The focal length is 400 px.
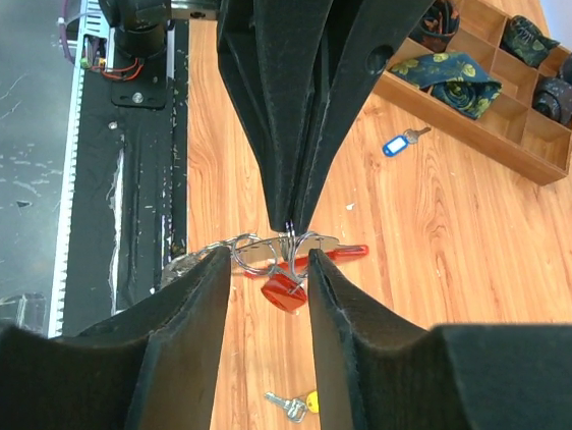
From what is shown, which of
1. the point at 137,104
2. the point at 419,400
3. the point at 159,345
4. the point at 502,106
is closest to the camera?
the point at 419,400

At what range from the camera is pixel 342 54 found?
0.109 metres

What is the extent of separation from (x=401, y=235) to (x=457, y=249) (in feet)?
0.304

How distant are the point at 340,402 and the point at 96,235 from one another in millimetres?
467

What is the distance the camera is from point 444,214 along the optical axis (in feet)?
1.977

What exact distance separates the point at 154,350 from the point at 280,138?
0.083m

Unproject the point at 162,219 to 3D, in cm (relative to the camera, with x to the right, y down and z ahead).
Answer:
(-15.6, 0.6, 49.9)

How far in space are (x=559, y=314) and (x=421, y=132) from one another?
348 millimetres

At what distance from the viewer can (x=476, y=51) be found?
66.7 cm

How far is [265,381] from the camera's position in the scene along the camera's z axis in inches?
18.69

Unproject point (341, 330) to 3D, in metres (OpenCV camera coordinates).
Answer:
(0.011, 0.022, 0.076)

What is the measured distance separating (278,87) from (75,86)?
508 mm

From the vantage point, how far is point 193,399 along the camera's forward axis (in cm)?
9.0

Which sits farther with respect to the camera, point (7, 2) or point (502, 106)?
point (502, 106)

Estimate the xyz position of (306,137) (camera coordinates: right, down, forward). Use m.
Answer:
(0.007, -0.026, 0.132)

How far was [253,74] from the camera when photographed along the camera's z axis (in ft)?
0.474

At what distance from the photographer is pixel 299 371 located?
0.488 metres

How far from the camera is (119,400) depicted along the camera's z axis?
5.6 centimetres

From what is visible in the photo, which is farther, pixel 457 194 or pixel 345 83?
pixel 457 194

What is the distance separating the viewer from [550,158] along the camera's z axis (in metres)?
0.662

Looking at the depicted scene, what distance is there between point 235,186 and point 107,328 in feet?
1.524

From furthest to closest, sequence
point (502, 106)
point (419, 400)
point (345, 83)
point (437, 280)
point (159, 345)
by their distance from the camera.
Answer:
point (502, 106), point (437, 280), point (345, 83), point (159, 345), point (419, 400)

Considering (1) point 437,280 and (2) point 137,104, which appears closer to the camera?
(2) point 137,104
